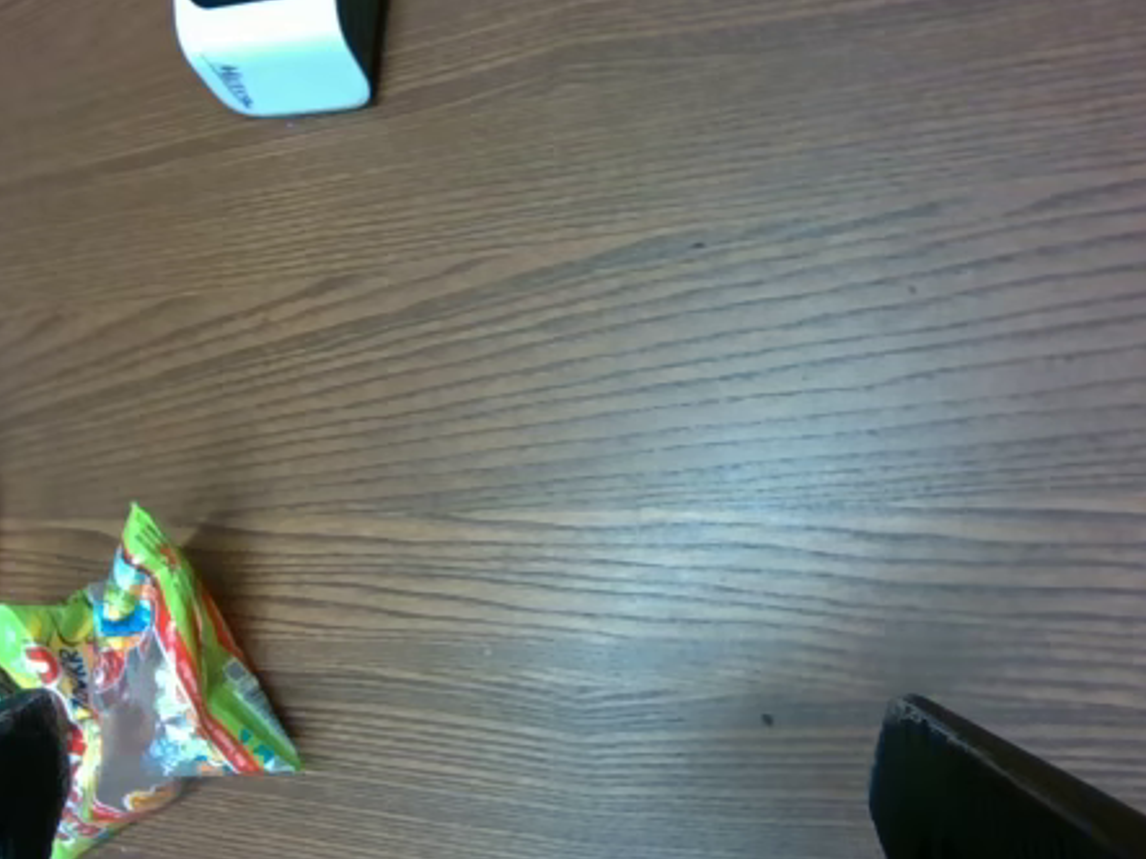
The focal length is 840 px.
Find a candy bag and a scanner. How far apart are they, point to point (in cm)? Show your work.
Candy bag: pixel (148, 681), depth ~ 36.9 cm
Scanner: pixel (278, 32), depth ~ 38.8 cm
Gap in the image plane ~ 30.1 cm
Depth gap = 38.8 - 36.9 = 1.9 cm
Total distance = sqrt(gap in the image plane**2 + depth gap**2) = sqrt(30.1**2 + 1.9**2) = 30.2 cm
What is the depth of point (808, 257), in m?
0.345
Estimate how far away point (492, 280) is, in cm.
39.3
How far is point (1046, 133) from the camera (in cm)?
32.2
